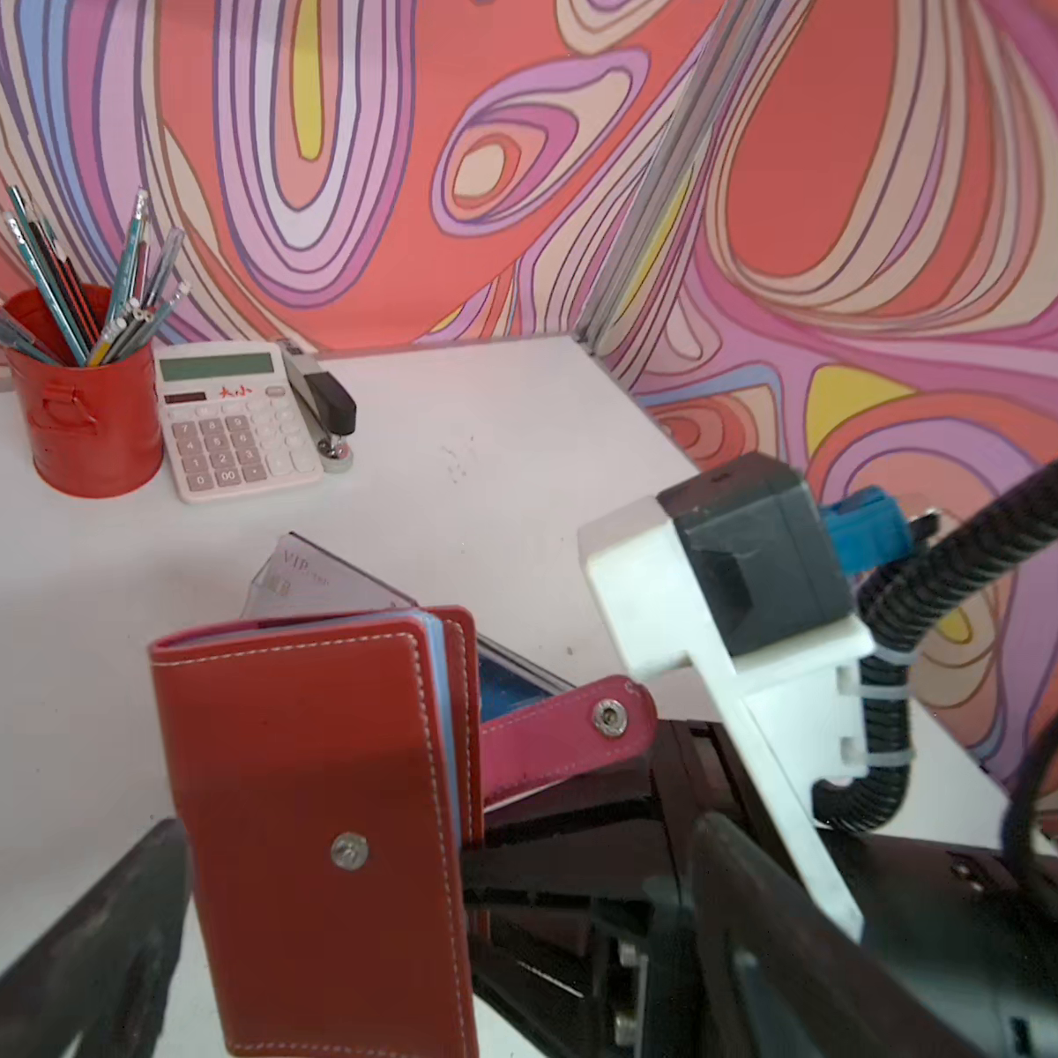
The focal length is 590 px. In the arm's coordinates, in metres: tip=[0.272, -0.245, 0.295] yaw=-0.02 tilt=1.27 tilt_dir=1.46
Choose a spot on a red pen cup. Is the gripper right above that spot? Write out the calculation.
Red pen cup: at (93, 424)
Going straight down, the gripper lands at: (361, 953)
Offset right in the image: about -0.185 m
Offset up in the image: about 0.300 m
Image right, in the arm's axes = (cos(yaw), sin(yaw)) = (cos(-0.02), sin(-0.02)) = (1.000, -0.020)
Image up, in the arm's axes = (-sin(yaw), cos(yaw)) = (0.020, 1.000)
Move = offset right * image right + offset up * image up = -0.185 * (1.000, -0.020) + 0.300 * (0.020, 1.000) = (-0.179, 0.304) m
Target = tip + move = (0.272, -0.245) + (-0.179, 0.304) = (0.093, 0.059) m
Distance to move = sqrt((-0.179)^2 + 0.304^2) = 0.353 m
Lined up (within 0.02 m)? 0.353 >= 0.02, so no
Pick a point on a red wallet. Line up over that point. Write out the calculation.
Red wallet: at (316, 714)
Going straight down, the gripper lands at: (361, 953)
Offset right in the image: about -0.021 m
Offset up in the image: about 0.033 m
Image right, in the arm's axes = (cos(yaw), sin(yaw)) = (cos(-0.02), sin(-0.02)) = (1.000, -0.020)
Image up, in the arm's axes = (-sin(yaw), cos(yaw)) = (0.020, 1.000)
Move = offset right * image right + offset up * image up = -0.021 * (1.000, -0.020) + 0.033 * (0.020, 1.000) = (-0.020, 0.033) m
Target = tip + move = (0.272, -0.245) + (-0.020, 0.033) = (0.252, -0.212) m
Distance to move = sqrt((-0.020)^2 + 0.033^2) = 0.039 m
Already lined up (within 0.02 m)? 0.039 >= 0.02, so no
